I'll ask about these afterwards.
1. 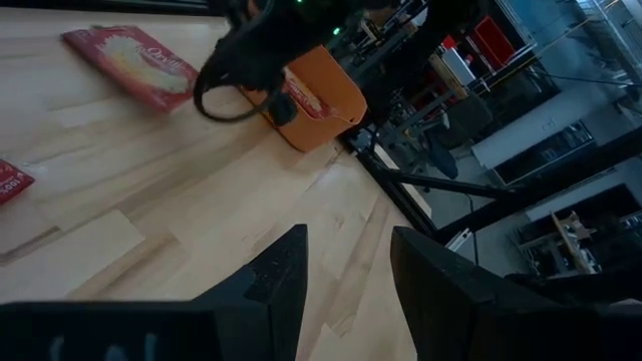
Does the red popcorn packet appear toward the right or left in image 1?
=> Left
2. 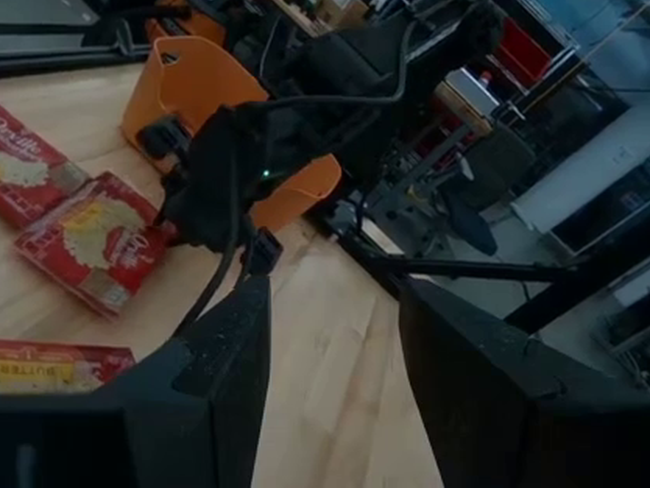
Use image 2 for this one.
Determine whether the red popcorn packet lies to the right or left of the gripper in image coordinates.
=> Left
